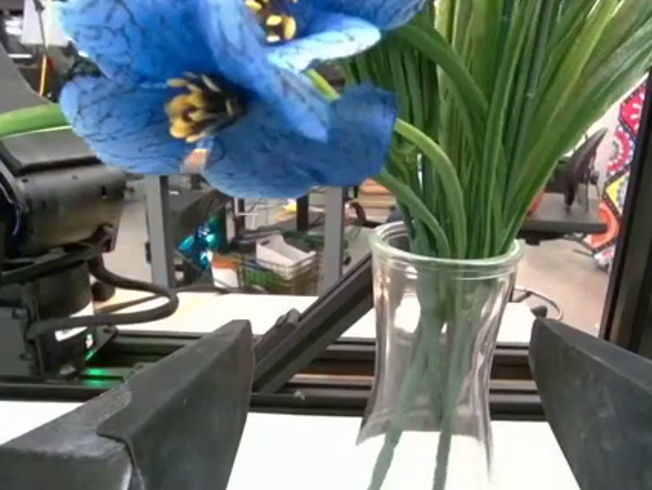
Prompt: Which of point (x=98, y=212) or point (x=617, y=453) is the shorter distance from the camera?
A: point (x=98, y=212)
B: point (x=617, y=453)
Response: B

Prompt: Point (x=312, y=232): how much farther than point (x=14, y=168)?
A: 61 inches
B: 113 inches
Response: A

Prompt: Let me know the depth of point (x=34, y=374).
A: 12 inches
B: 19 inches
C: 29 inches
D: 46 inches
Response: A

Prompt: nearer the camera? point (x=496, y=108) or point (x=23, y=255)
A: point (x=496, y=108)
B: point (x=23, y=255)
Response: A

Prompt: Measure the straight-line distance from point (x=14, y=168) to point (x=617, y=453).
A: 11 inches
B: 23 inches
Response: A

